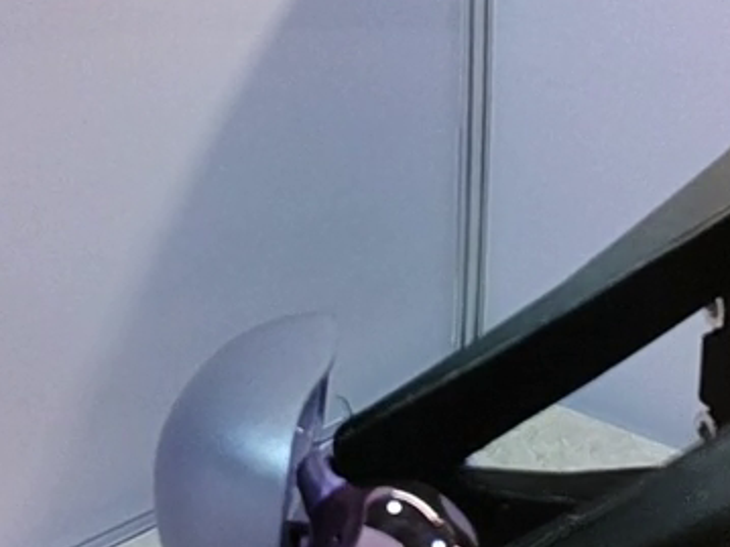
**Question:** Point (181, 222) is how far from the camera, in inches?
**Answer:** Looks like 25.8 inches.

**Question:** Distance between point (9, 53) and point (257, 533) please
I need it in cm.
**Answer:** 55.5 centimetres or so.

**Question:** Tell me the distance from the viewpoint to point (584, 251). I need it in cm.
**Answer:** The depth is 87.9 centimetres.

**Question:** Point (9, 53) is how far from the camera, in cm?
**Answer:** Estimated at 49.8 centimetres.

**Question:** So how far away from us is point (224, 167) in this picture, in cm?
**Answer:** It's about 68.0 centimetres away.

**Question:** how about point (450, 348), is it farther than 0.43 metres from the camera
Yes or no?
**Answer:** yes

